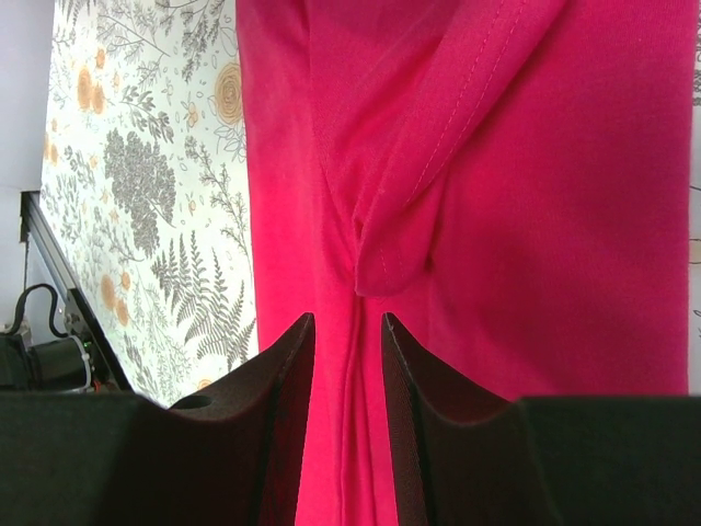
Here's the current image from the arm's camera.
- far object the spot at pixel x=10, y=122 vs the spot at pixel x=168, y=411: The spot at pixel x=10, y=122
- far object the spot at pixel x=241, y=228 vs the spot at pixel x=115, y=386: The spot at pixel x=115, y=386
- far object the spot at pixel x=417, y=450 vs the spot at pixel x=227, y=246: The spot at pixel x=227, y=246
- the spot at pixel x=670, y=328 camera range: 135 mm
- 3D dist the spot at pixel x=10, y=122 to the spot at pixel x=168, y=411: 719 mm
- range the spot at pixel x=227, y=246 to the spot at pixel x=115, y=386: 288 mm
